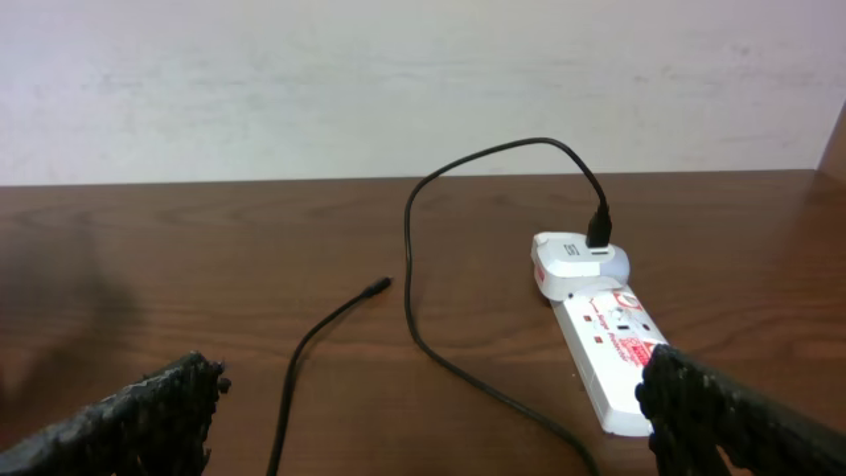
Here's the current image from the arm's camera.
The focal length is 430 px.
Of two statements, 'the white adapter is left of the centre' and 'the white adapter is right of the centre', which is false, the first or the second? the first
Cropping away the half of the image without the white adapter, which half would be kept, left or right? right
